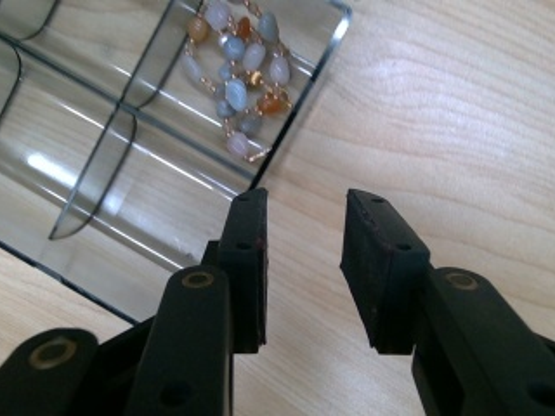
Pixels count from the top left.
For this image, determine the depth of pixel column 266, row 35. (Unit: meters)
I'd say 0.149 meters.

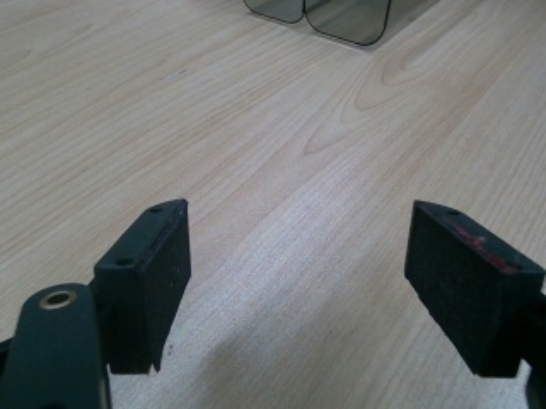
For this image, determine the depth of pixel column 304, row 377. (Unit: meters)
I'd say 0.114 meters.

